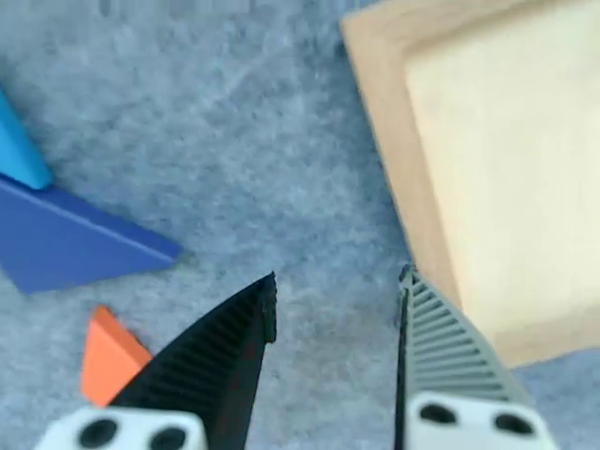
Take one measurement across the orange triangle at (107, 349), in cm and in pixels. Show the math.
Physical size ≈ 2.2 cm
Edges: (81, 377), (127, 330)
Apparent size = sqrt((127 - 81)^2 + (377 - 330)^2) = 66 px
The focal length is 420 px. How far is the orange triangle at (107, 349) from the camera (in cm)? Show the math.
Distance = focal length * physical size / apparent size = 420 * 2.2 / 66 = 14.0 cm
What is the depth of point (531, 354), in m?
0.14
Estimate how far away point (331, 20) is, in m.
0.10
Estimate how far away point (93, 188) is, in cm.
11.5
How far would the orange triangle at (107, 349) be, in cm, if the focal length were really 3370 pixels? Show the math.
Distance = focal length * physical size / apparent size = 3370 * 2.2 / 66 = 112.3 cm
